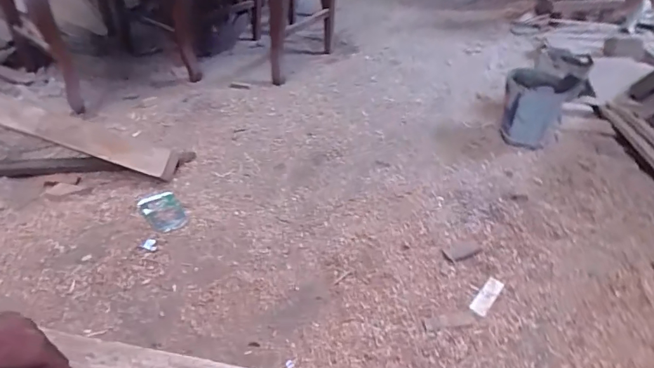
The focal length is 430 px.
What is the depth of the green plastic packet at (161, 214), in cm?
91.0
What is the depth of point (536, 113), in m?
1.051
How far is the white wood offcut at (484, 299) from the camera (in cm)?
70.0
